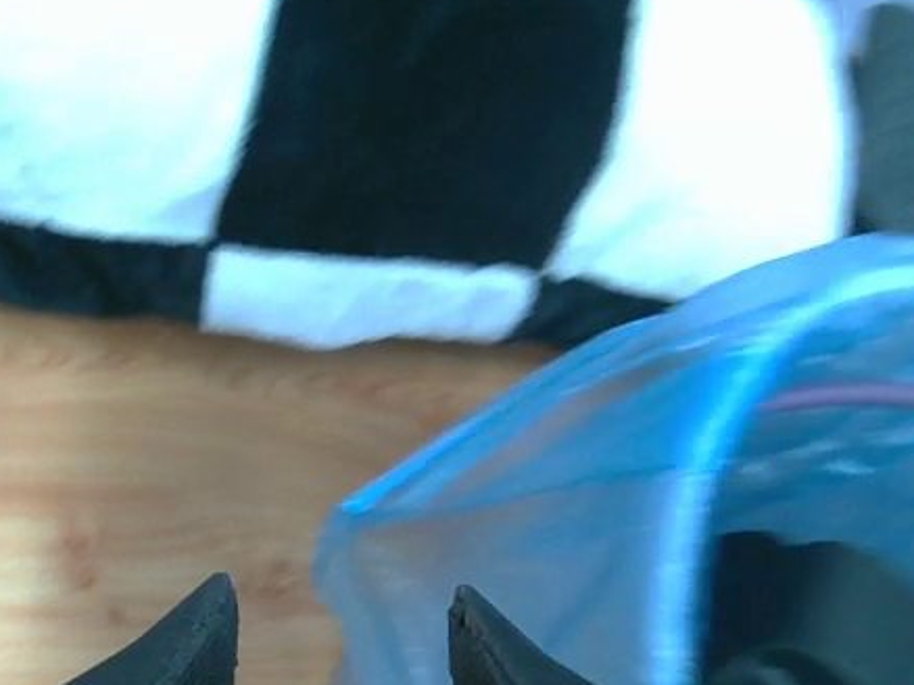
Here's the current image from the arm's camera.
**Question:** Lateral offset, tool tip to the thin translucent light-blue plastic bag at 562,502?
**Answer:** 4.9 cm right

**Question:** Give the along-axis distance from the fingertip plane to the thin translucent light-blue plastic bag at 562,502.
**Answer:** About 4.4 cm

